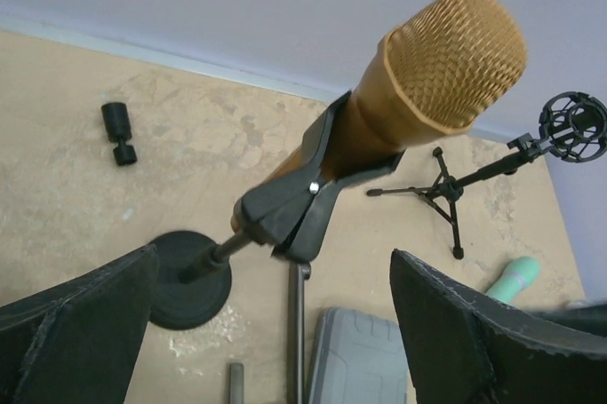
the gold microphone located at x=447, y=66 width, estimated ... 43 mm.
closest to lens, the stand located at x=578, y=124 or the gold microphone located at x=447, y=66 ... The gold microphone.
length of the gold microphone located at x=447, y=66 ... 89 mm.
